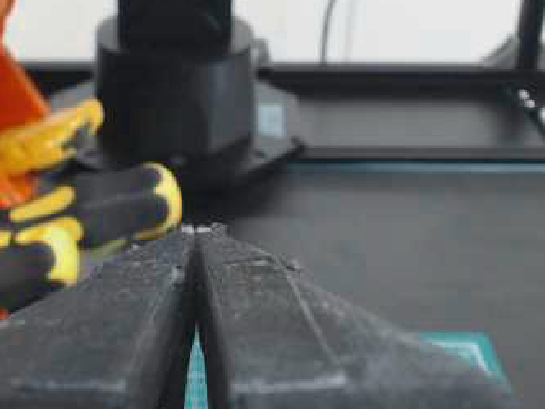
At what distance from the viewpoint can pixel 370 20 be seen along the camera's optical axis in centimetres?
178.2

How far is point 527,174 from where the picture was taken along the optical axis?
0.829 metres

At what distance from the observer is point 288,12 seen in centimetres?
175.9

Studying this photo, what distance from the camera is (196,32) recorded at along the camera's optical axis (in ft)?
2.411

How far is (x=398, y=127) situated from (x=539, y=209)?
0.529 feet

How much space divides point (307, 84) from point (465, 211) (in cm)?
25.2

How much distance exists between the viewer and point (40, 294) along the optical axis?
369mm

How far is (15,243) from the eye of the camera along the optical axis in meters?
0.371

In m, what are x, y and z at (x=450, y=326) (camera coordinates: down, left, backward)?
(0.017, -0.024, -0.143)

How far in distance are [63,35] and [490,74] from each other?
0.819 meters

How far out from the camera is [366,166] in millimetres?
824

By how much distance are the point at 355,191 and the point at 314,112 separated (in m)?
0.148

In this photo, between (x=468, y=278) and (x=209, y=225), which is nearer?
(x=468, y=278)

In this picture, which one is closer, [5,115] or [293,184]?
[5,115]

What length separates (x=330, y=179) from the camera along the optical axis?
0.800 metres

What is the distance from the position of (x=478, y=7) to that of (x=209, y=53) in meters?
1.141

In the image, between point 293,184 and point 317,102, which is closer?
point 293,184

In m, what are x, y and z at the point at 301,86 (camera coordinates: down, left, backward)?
(-0.109, -0.026, -0.962)

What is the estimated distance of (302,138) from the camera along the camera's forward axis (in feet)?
2.706

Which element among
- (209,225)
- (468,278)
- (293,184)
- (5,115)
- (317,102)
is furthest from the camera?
(317,102)

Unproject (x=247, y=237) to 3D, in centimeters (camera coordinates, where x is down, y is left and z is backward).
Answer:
(2.3, 1.8, -72.1)

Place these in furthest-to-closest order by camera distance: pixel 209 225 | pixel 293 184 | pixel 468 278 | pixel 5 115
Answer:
pixel 293 184 → pixel 209 225 → pixel 5 115 → pixel 468 278

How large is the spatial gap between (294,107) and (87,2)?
793 millimetres
